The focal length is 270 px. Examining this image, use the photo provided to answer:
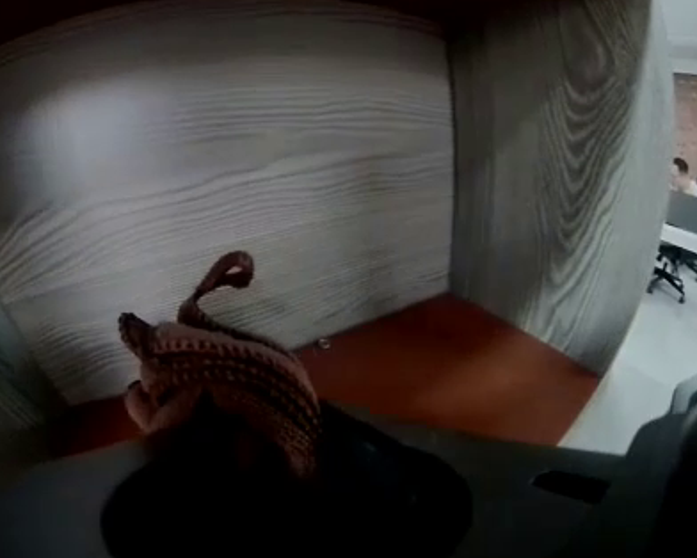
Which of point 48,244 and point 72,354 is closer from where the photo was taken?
point 48,244

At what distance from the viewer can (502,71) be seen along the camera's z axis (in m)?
0.135

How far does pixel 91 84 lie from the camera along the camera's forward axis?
0.214 ft

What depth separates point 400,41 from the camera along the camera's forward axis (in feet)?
0.433

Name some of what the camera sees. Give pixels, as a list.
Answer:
- cloth [221,368]

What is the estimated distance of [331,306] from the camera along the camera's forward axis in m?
0.175

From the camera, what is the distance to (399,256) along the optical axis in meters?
0.188

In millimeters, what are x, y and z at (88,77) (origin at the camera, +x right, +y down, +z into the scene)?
(-106, -89, 63)

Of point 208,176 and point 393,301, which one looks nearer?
point 208,176

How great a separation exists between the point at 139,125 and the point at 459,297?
0.803 feet

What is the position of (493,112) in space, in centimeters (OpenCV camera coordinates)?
(9.7, -10.3, 15.3)

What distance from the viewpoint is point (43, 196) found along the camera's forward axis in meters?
0.069

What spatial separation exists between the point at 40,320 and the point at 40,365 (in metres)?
0.032

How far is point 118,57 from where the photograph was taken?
0.219ft

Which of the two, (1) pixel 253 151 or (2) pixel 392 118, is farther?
(2) pixel 392 118

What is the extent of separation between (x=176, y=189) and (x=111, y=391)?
0.130m

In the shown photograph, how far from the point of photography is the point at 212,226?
0.119m

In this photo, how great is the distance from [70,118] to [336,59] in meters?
0.133
